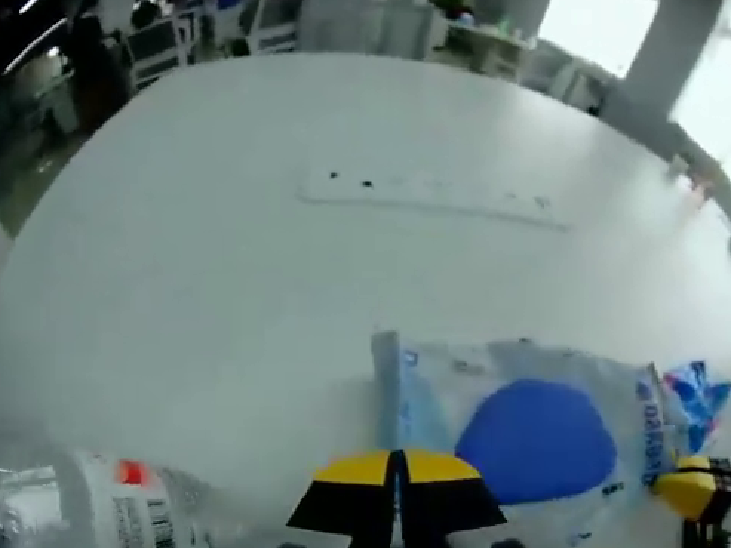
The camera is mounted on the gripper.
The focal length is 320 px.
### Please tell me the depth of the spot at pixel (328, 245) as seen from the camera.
244 millimetres.

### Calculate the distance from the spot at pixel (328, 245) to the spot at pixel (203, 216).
121 millimetres.

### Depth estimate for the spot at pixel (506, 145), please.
399 millimetres.

